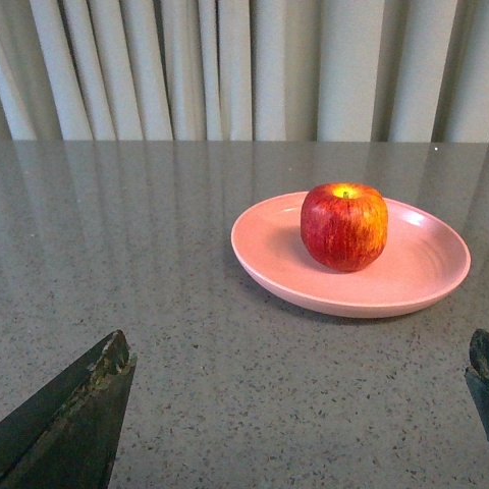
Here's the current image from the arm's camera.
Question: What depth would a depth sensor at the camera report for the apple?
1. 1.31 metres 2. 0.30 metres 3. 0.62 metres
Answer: 2

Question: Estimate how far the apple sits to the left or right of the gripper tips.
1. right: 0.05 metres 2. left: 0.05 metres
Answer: 1

